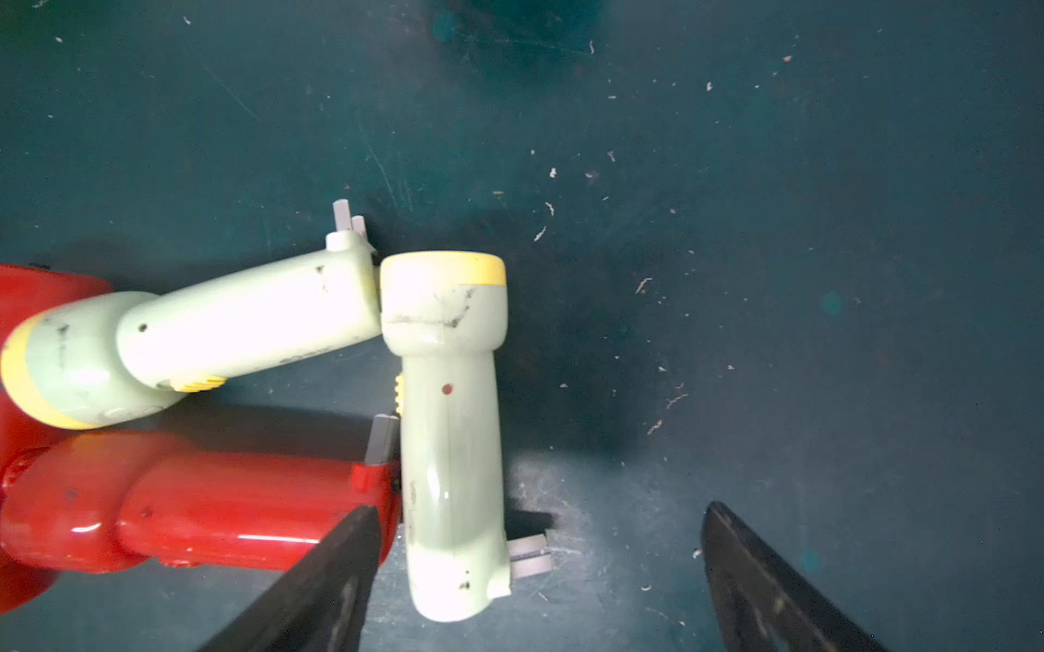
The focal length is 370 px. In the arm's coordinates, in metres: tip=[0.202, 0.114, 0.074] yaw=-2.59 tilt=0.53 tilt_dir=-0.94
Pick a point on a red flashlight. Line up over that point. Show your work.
Red flashlight: pixel (198, 520)
Spot straight below the gripper: (543, 452)
Offset right in the picture: about -0.122 m
Offset up in the picture: about -0.014 m
Picture right, in the arm's axes = (cos(yaw), sin(yaw)) = (cos(-2.59), sin(-2.59)) = (-0.852, -0.524)
Picture up, in the arm's axes = (-sin(yaw), cos(yaw)) = (0.524, -0.852)
Move = offset right * picture right + offset up * picture up = -0.122 * (-0.852, -0.524) + (-0.014) * (0.524, -0.852) = (0.097, 0.076) m
New position = tip + move = (0.202, 0.114) + (0.097, 0.076) = (0.299, 0.190) m
Distance to move = sqrt(0.097^2 + 0.076^2) = 0.123 m
Lined up to begin with (within 0.02 m)? 0.123 >= 0.02, so no
